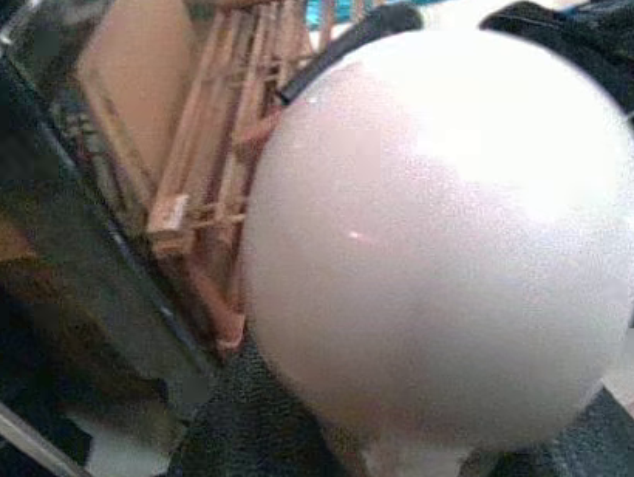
[request] When you look at this photo, can you tell me which of the two, pixel (50, 98) or pixel (42, 474), is positioned farther away from the camera that took it?
[reply] pixel (42, 474)
[request] Which is the more distant of pixel (373, 11) and pixel (401, 456)?
[reply] pixel (373, 11)
[request] camera to pixel (276, 42) distance pls
In centimetres, please. Digits only.
[reply] 86.1
[request] Report the point-to-point distance between pixel (373, 11) and pixel (50, 98). In centimetres, please. Digits only.
[reply] 40.1
[request] Compare pixel (194, 352) with pixel (623, 456): which one is closer to the camera?
[reply] pixel (623, 456)
[request] Let me check the distance from pixel (42, 474) to pixel (623, 456). In centimetres, please. Digits only.
[reply] 99.7
[request] Estimate the distance that separates pixel (276, 42) and pixel (401, 456). In centimetres, please. Digits only.
[reply] 85.2
